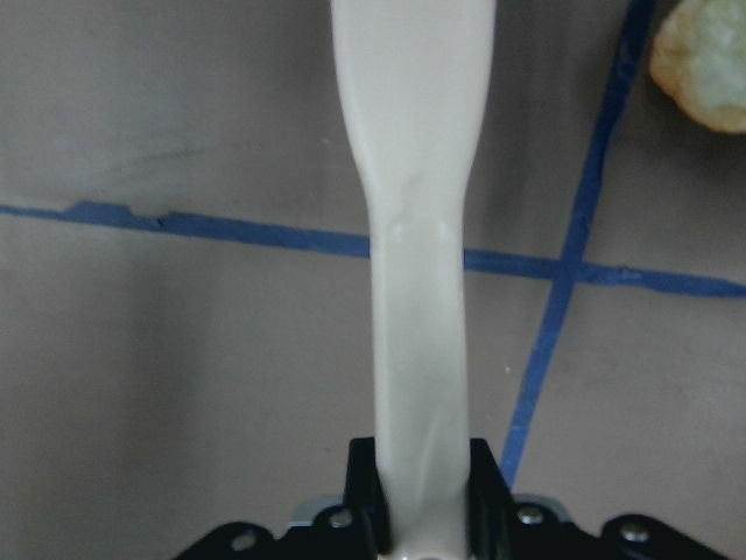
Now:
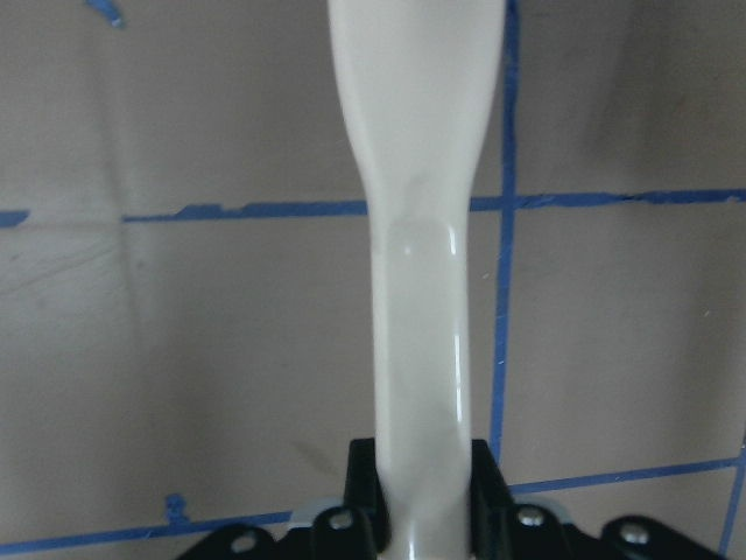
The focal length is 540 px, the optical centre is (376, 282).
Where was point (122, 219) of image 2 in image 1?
out of view
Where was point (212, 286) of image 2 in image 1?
[117, 319]
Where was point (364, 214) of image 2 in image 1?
[346, 254]
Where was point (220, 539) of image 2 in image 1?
on the gripper
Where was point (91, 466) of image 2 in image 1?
out of view
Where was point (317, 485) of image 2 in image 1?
out of view
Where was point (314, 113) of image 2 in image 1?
[287, 94]
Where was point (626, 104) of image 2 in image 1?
out of view
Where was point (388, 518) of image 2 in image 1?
moved
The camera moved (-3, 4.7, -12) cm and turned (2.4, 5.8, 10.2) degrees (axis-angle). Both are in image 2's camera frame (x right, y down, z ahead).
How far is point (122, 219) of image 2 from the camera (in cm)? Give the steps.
Same point in image 1: out of view, so can't triangulate
Estimated depth ≈ 33.1 cm
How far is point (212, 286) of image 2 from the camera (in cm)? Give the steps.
Same point in image 1: (117, 319)
Lens distortion: small
Corrected for the turn = (117, 319) rotated by (-2.4, -5.8, -10.2) degrees = (58, 398)
Shift in x = 58 − 212 = -154 px
Pixels from centre = 58 − 376 = -318 px
Depth = (focal length × move right − pixels from centre × move ahead) ÷ shift = (540 × (-3) − (-318) × (-12)) ÷ (-154) = (-1620 − 3816) ÷ (-154) = -5436 ÷ (-154) = 35.3 cm
